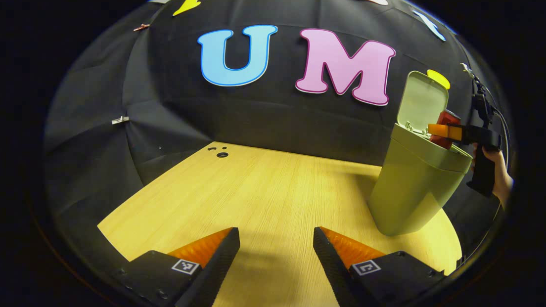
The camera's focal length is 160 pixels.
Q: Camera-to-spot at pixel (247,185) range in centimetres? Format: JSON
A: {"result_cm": 50.7}
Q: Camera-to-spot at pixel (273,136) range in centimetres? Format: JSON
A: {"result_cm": 68.2}
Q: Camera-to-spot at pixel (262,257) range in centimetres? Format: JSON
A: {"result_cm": 26.5}
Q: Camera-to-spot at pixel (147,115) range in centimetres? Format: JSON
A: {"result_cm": 58.9}
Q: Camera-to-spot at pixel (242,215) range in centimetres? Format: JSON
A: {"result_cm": 38.1}
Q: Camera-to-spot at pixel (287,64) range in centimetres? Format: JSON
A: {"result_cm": 48.5}
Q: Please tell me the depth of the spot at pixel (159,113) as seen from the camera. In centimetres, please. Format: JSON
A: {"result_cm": 63.5}
